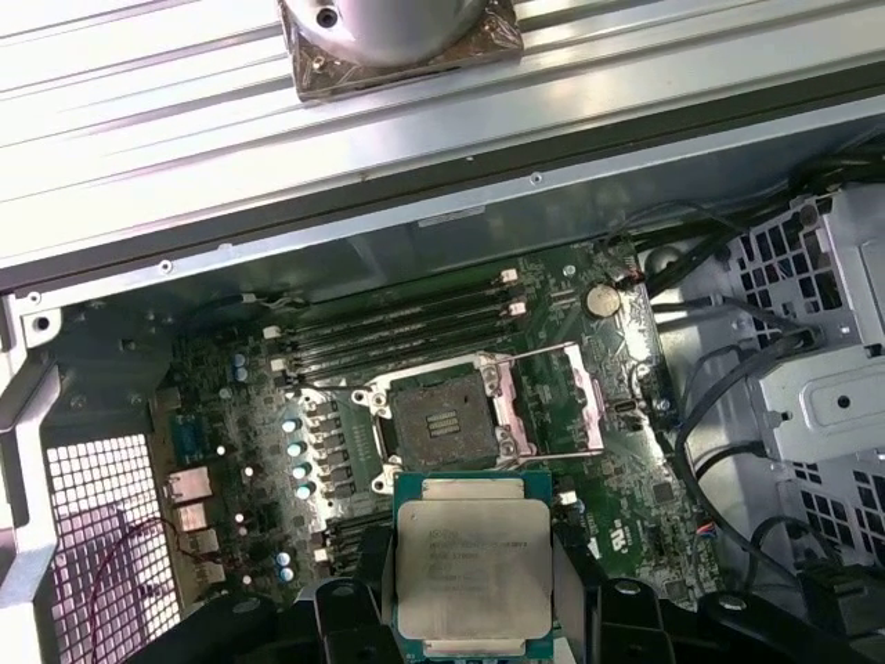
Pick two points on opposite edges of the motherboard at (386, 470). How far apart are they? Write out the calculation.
True size ≈ 29.5 cm
Opposite edges: (172, 510), (663, 419)
Size in the image = √((663 − 172)² + (510 − 419)²) = 499 px
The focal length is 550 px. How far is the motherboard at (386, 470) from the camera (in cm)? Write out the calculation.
Depth = focal length × true size ÷ size in the image = 550 × 29.5 ÷ 499 = 32.5 cm
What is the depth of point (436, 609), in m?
0.15
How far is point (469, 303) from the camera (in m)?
0.34
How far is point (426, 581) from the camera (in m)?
0.15
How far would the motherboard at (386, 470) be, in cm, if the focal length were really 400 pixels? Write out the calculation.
Depth = focal length × true size ÷ size in the image = 400 × 29.5 ÷ 499 = 23.6 cm
